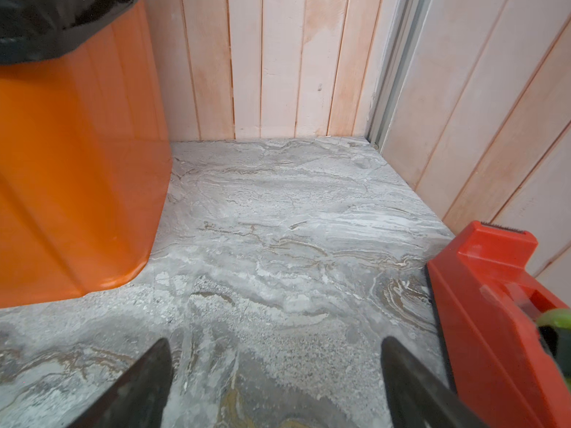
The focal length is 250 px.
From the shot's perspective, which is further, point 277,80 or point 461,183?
point 277,80

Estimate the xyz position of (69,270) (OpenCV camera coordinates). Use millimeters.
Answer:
(-164, 40, 178)

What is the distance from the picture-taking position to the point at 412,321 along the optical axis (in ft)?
0.691

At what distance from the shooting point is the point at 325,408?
162mm

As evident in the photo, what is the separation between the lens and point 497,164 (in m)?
0.309

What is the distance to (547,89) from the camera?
0.851 feet

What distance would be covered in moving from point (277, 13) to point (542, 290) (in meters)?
0.439

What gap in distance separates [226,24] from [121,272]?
36.6 centimetres

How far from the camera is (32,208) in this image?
0.141 metres

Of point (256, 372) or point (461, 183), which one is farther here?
point (461, 183)

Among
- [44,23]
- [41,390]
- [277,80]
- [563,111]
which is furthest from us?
[277,80]

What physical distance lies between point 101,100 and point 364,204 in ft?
0.934

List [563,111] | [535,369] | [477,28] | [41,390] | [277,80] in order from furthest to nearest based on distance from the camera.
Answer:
[277,80] > [477,28] > [563,111] > [41,390] > [535,369]

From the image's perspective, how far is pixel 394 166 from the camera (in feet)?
1.604

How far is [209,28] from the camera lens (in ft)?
1.210

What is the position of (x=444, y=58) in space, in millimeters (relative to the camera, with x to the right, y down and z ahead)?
(231, -213, 365)

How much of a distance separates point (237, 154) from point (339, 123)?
0.231 meters

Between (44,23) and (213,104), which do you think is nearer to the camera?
(44,23)

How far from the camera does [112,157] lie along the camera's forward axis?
0.534 ft

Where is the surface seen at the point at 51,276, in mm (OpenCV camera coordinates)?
(-177, 44, 177)

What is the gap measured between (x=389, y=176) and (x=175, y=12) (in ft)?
1.284

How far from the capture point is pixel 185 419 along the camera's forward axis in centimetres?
15.1

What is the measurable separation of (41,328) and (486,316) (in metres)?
0.316
